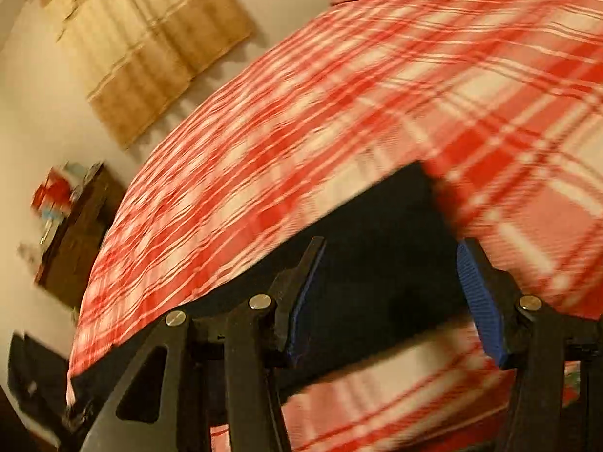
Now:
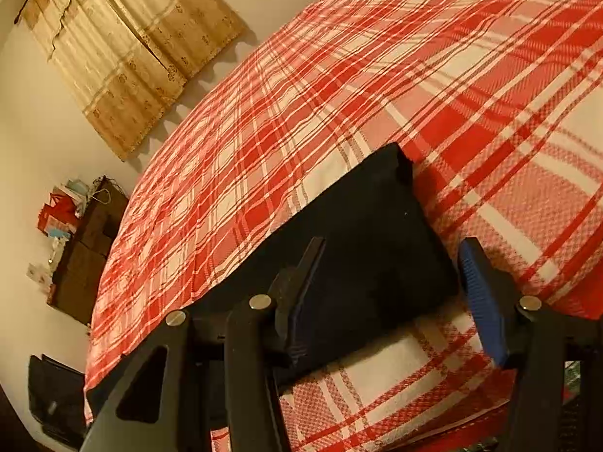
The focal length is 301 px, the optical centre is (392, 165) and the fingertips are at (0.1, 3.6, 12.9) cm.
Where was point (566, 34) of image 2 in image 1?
[581, 68]
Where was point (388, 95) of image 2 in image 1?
[408, 112]
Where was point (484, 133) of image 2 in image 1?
[503, 157]
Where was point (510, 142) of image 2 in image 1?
[527, 167]
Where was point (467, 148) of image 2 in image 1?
[487, 169]
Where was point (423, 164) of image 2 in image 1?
[443, 181]
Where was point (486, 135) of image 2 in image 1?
[505, 158]
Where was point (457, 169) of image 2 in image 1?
[477, 188]
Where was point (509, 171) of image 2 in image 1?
[526, 193]
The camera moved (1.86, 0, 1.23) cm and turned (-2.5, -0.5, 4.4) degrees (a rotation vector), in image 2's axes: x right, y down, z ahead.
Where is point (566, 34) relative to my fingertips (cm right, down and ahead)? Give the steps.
Match in image 1: (581, 68)
Lens distortion: too large to triangulate
Estimated depth ≈ 19.6 cm
Right of the camera ≈ 14.0 cm
Down from the camera ≈ -10.6 cm
From the fingertips = (right, down, depth) - fingertips = (14.0, -10.6, 19.6) - (0.1, 3.6, 12.9) = (13.9, -14.2, 6.7) cm
Between the fingers? no
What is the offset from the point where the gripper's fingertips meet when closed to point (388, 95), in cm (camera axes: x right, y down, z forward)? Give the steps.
Match in image 1: (408, 112)
Lens distortion: small
Corrected for the turn = (408, 112) rotated by (2.5, 0.5, -4.4) degrees = (406, 97)
Shift in x = 406 - 388 = 18 px
Pixels from centre = 406 - 392 = 14 px
Depth = (focal length · move right - pixels from centre · move ahead) / shift = (301 · 1.86 - 14 · 1.23) / 18 = (559.86 - 17.22) / 18 = 542.64 / 18 = 30.1 cm
Right of the camera = (x - centre x) · depth / focal length = (388 - 392) · 30.1 / 301 = -0.4 cm
Down from the camera = (y - centre y) · depth / focal length = (95 - 165) · 30.1 / 301 = -7.0 cm
From the fingertips = (right, down, depth) - fingertips = (-0.4, -7.0, 30.1) - (0.1, 3.6, 12.9) = (-0.5, -10.6, 17.2) cm
Between the fingers? no
